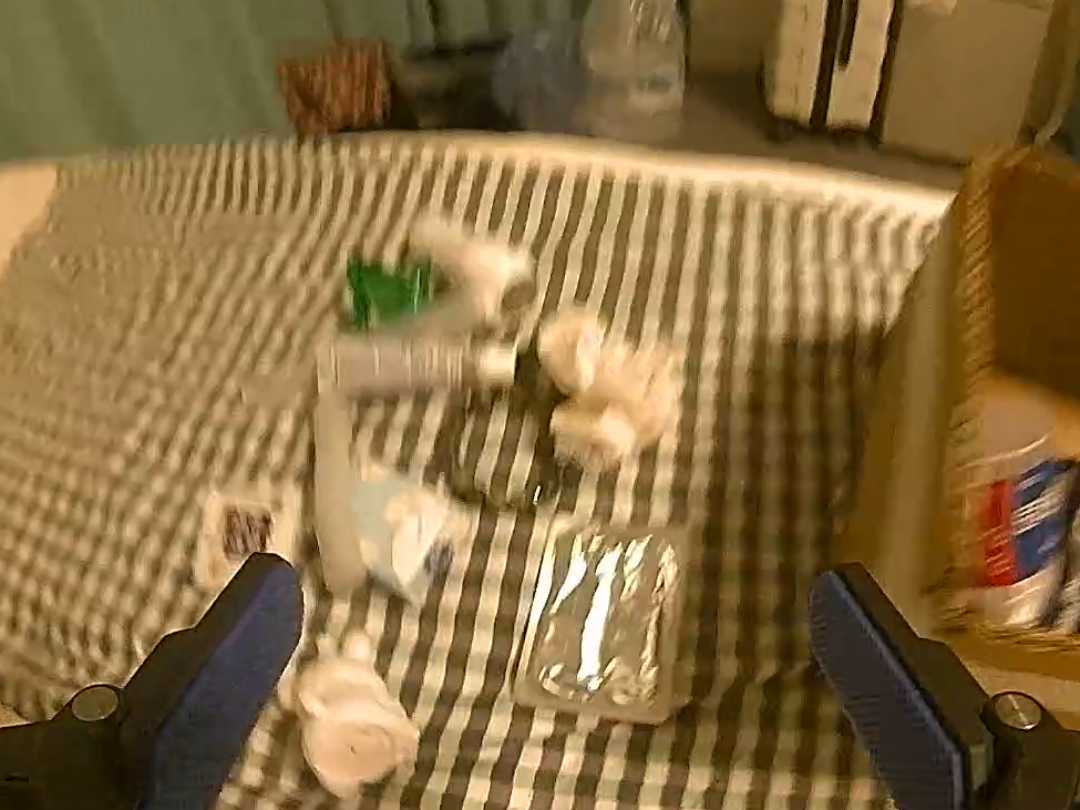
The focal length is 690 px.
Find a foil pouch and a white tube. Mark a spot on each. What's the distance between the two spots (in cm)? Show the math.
Foil pouch: at (604, 615), depth ≈ 30.1 cm
White tube: at (403, 366), depth ≈ 38.2 cm
Difference across the image ≈ 15.9 cm
Depth difference = 38.2 - 30.1 = 8.1 cm
Total distance = √(difference across the image² + depth difference²) = √(15.9² + 8.1²) = 17.8 cm
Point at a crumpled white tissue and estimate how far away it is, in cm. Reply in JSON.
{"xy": [349, 720], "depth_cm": 24.7}
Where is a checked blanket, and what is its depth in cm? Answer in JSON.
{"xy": [736, 792], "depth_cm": 24.4}
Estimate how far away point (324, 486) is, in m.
0.34
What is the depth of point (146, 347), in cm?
43.4
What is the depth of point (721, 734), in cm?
26.2
